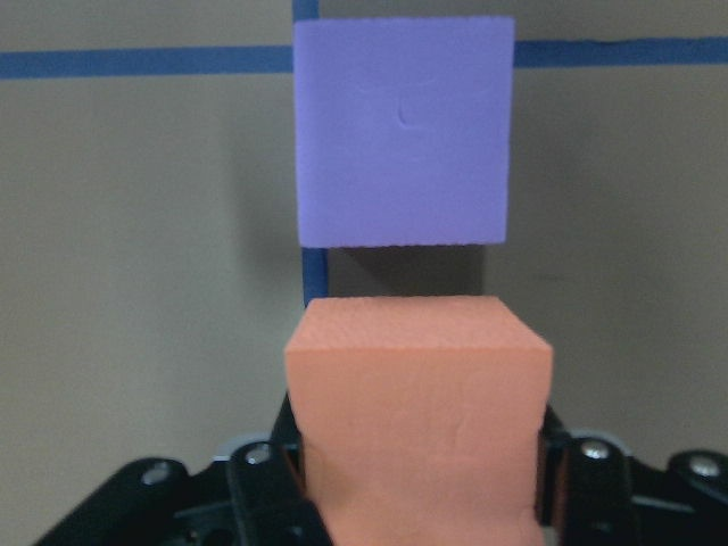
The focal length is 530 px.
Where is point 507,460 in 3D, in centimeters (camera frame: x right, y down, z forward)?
(3.3, 4.4, 12.3)

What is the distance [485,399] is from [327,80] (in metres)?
0.088

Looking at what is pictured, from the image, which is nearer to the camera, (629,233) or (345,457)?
(345,457)

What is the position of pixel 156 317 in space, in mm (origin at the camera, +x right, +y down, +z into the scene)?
(-88, 19, 218)

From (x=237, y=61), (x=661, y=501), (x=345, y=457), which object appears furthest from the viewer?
(x=237, y=61)

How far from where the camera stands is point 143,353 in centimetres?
22.0

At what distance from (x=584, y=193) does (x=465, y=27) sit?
0.098 m

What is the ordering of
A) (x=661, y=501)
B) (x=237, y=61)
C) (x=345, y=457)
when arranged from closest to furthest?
(x=661, y=501) < (x=345, y=457) < (x=237, y=61)

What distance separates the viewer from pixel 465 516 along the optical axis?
12.5 centimetres

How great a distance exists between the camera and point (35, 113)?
208 mm

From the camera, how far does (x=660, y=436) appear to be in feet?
0.711

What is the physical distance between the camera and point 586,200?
0.673 ft

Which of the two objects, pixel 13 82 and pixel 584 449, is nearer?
pixel 584 449

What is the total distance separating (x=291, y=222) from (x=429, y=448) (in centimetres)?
11.7

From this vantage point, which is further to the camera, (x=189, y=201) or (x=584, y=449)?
(x=189, y=201)

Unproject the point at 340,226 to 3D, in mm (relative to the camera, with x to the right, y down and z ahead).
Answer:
(-8, -12, 139)

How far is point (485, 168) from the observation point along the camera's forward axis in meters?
0.137

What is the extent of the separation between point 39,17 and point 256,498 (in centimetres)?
20.7

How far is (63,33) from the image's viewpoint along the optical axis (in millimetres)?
204

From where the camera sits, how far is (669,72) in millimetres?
199

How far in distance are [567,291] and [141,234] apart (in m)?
0.173

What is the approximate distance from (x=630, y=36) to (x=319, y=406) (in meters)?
0.181

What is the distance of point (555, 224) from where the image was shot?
20.7 cm
